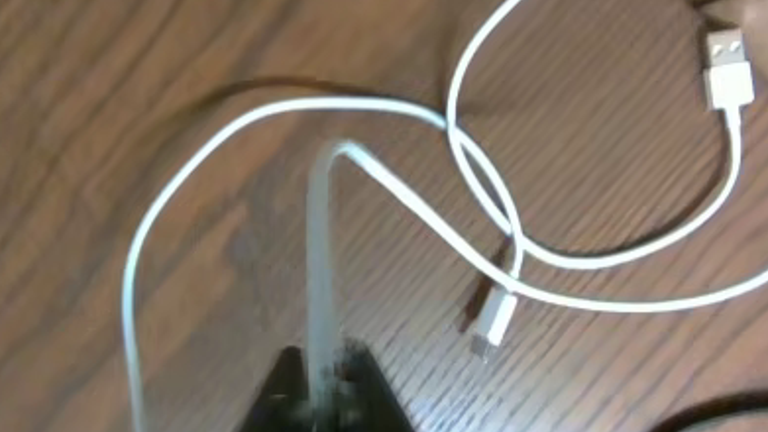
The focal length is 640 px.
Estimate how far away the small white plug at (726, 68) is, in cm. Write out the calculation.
Physical size ≈ 2.7 cm
Edge pixels: (721, 32), (732, 108)
Size in pixels = √((732 - 721)² + (108 - 32)²) = 77 px
Depth = focal length · physical size / size in pixels = 640 · 2.7 / 77 = 22.4 cm
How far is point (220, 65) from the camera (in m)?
0.216
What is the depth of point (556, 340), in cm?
22.8
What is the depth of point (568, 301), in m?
0.227
